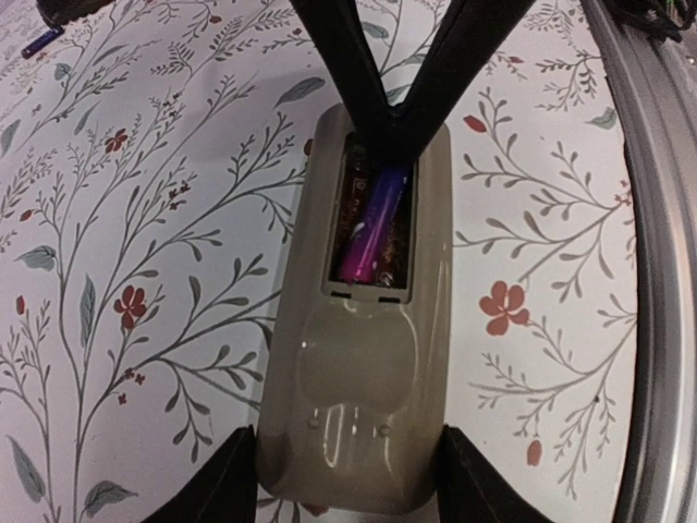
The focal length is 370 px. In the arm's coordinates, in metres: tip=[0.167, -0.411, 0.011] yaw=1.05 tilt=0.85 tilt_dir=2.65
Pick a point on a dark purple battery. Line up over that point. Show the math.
Dark purple battery: pixel (368, 236)
Where the gripper would land: (347, 444)
Offset right in the picture ≈ 0.006 m
Offset up in the picture ≈ 0.058 m
Picture right, in the arm's axes = (cos(yaw), sin(yaw)) = (cos(1.05), sin(1.05)) = (0.498, 0.867)
Picture up, in the arm's axes = (-sin(yaw), cos(yaw)) = (-0.867, 0.498)
Move = offset right · picture right + offset up · picture up = 0.006 · (0.498, 0.867) + 0.058 · (-0.867, 0.498) = (-0.047, 0.034) m
Goal = tip + move = (0.167, -0.411) + (-0.047, 0.034) = (0.120, -0.377) m
Distance to move = √((-0.047)² + 0.034²) = 0.058 m
Lined up to begin with (within 0.02 m)? 0.058 ≥ 0.02, so no
